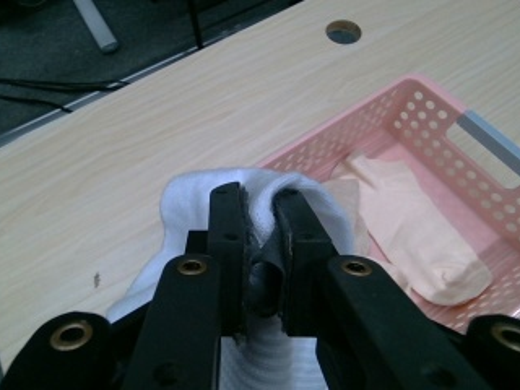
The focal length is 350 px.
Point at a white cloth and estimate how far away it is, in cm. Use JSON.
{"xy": [421, 244], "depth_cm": 35.5}
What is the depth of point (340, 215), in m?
0.12
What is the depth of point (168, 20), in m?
1.48
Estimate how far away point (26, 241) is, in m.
0.39
